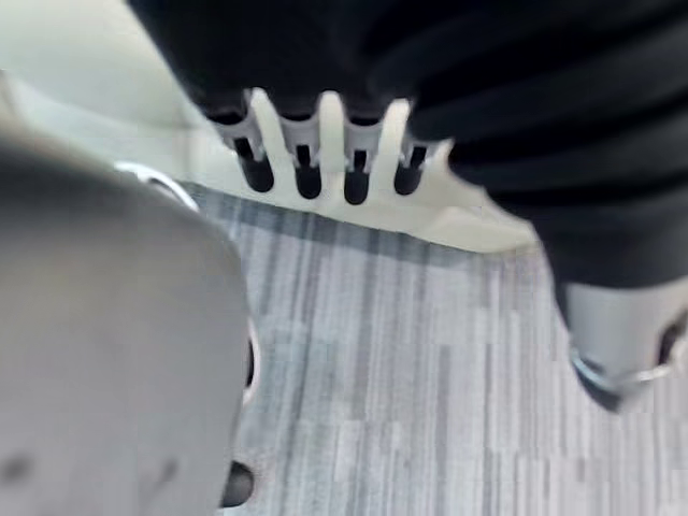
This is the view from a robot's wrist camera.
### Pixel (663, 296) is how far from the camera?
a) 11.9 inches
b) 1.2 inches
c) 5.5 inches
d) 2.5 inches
c)

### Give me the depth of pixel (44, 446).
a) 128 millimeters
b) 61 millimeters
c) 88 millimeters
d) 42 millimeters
c)

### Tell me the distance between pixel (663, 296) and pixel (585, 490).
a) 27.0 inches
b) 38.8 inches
b)

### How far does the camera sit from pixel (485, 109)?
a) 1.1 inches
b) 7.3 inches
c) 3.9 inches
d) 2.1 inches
c)

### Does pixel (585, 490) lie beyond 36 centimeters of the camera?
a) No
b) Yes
b)

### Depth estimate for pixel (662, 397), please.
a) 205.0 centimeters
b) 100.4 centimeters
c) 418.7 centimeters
b)

